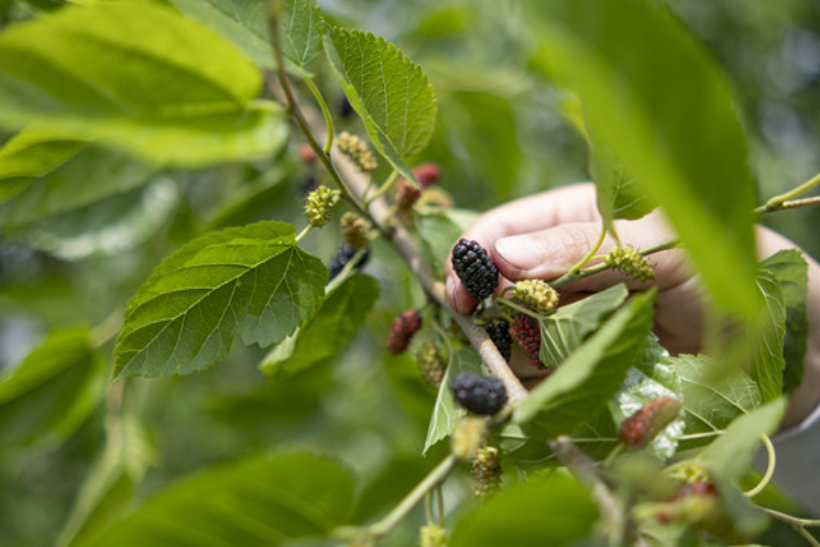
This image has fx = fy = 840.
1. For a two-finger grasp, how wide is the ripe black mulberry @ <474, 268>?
1.2 cm
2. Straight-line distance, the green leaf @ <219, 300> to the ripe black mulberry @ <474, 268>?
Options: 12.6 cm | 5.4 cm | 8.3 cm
8.3 cm
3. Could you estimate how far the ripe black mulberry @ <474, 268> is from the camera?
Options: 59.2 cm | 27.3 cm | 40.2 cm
27.3 cm
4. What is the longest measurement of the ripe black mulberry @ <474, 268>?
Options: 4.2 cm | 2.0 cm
2.0 cm
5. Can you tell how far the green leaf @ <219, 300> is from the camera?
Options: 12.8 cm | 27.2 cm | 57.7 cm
27.2 cm
